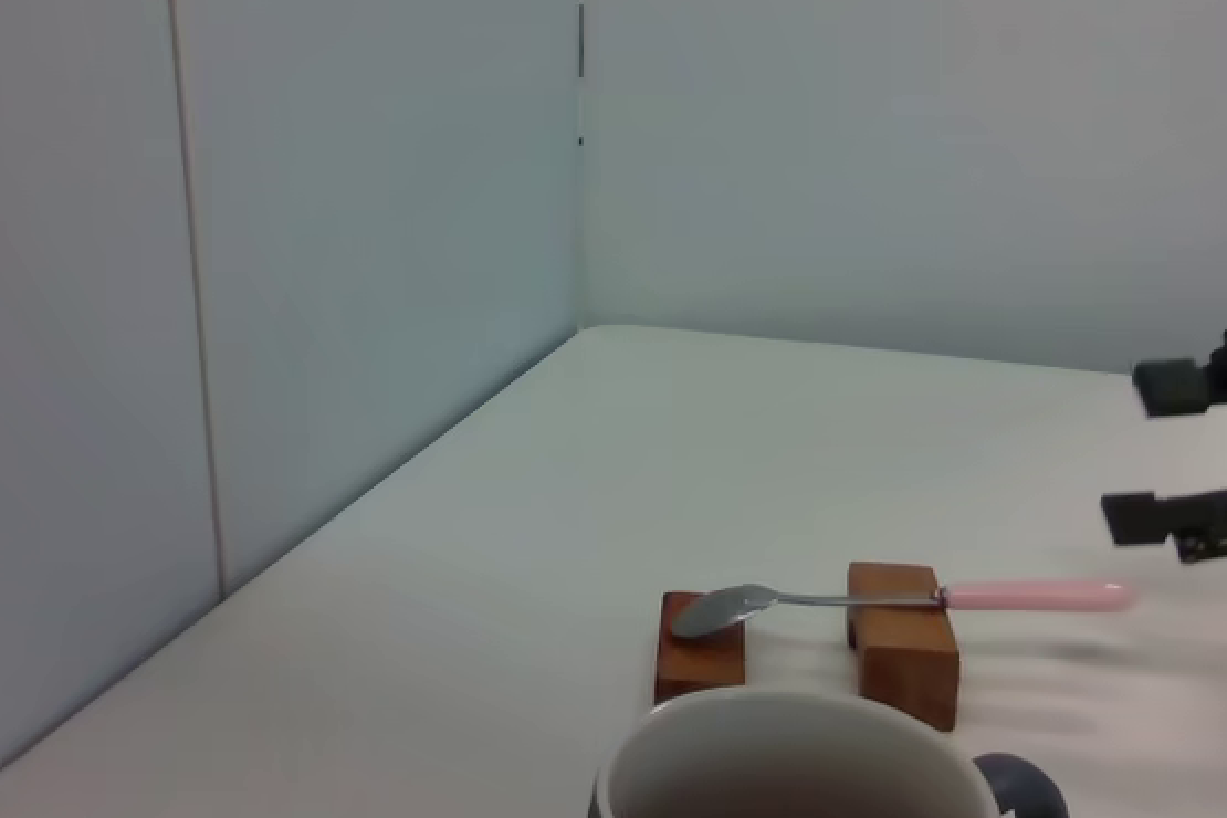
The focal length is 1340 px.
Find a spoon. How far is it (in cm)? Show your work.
Position in the image: (719, 609)
Opposite edges: (678, 613), (1122, 585)
Apparent size = √((1122 - 678)² + (613 - 585)²) = 445 px
Real size ≈ 15.3 cm
Depth = focal length × real size / apparent size = 1340 × 15.3 / 445 = 46.1 cm
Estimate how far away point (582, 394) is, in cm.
73.9
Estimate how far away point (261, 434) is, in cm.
53.7
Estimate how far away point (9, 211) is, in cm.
40.3
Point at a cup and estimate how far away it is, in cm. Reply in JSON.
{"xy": [735, 779], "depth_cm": 26.7}
